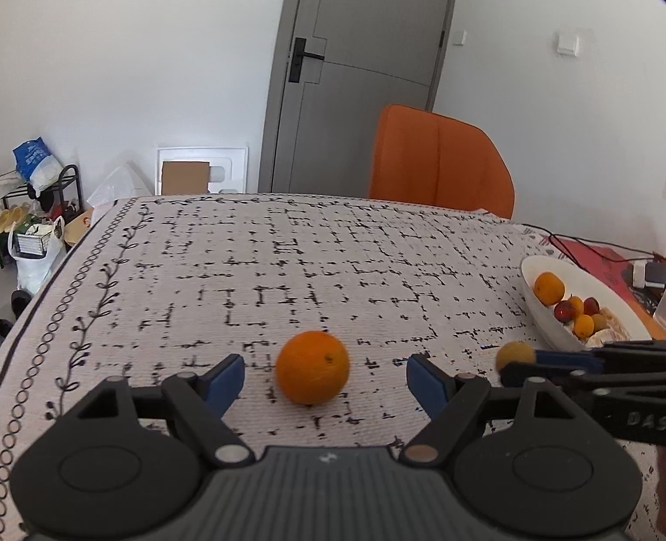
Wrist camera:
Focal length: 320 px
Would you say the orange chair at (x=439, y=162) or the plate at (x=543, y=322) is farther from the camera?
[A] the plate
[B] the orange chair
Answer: [B] the orange chair
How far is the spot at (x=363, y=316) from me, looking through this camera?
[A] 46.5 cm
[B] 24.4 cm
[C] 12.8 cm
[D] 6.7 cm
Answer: [B] 24.4 cm
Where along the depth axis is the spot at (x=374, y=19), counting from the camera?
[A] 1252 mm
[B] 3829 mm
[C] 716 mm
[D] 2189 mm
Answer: [A] 1252 mm
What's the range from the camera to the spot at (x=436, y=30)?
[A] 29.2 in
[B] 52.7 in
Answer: [B] 52.7 in
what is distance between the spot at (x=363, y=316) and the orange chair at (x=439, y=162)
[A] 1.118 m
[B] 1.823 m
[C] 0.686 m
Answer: [C] 0.686 m
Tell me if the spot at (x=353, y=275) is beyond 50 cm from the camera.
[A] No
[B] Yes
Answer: [A] No
